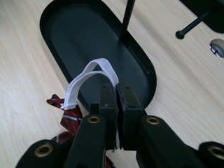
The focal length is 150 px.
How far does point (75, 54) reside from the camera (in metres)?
0.315

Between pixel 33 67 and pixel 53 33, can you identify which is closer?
pixel 33 67

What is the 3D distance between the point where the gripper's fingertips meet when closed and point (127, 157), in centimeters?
19.6

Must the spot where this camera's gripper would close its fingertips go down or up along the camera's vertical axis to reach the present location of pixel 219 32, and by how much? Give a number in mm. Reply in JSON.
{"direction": "up", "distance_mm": 56}

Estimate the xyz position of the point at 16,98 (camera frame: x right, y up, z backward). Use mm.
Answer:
(-183, -27, -275)

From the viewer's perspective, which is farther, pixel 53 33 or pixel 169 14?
pixel 169 14

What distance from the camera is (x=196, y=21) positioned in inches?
5.62

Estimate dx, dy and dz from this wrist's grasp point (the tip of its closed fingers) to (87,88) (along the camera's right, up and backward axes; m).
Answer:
(-0.047, -0.002, -0.183)

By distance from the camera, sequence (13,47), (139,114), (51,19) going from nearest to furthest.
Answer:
(139,114), (13,47), (51,19)

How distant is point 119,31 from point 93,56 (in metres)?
0.082

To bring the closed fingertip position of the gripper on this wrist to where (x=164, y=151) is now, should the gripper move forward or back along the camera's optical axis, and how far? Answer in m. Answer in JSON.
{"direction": "back", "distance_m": 0.059}

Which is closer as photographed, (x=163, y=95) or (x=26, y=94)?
(x=26, y=94)

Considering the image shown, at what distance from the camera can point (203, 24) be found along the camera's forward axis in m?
0.383

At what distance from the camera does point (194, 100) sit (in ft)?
1.031

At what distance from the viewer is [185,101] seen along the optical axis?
0.312m

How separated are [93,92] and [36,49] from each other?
0.156 m

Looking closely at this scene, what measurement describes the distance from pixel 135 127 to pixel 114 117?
0.012 meters

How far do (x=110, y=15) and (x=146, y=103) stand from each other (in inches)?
8.24

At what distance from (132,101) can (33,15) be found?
0.365 metres

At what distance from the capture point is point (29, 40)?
318 mm

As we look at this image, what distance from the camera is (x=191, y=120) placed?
11.83 inches

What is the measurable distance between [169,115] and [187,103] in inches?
1.77

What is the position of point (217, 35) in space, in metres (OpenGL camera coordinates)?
(0.245, 0.114, -0.375)

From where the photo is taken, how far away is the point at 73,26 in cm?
33.7

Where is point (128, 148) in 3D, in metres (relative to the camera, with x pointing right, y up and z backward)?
(0.008, -0.033, -0.080)

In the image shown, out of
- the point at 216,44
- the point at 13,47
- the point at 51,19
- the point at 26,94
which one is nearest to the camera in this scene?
the point at 26,94

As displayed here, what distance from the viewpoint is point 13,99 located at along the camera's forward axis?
274mm
